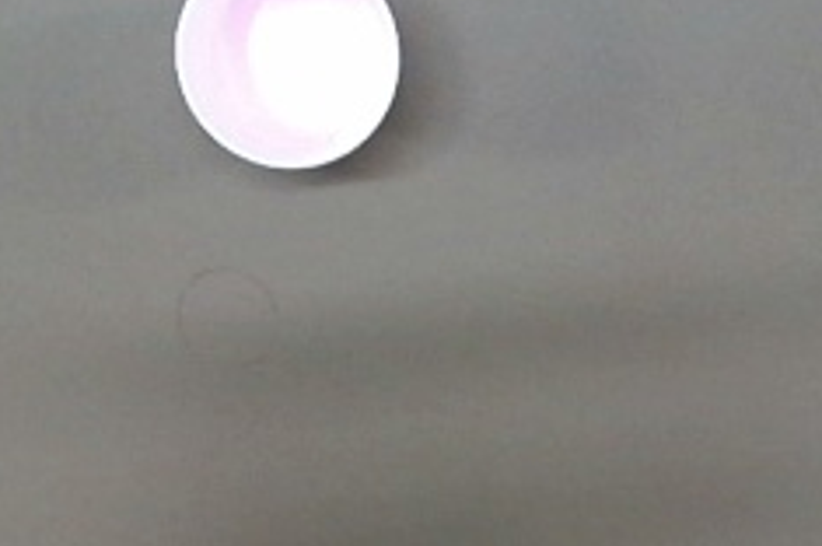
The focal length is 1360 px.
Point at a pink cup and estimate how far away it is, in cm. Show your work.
Location: (285, 40)
Opposite edges: (176, 56), (397, 56)
Apparent size = 397 - 176 = 221 px
True size ≈ 8.0 cm
Distance = focal length * true size / apparent size = 1360 * 8.0 / 221 = 49.2 cm
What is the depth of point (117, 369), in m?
0.583
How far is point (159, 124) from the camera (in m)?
0.551
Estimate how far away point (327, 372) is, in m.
0.581
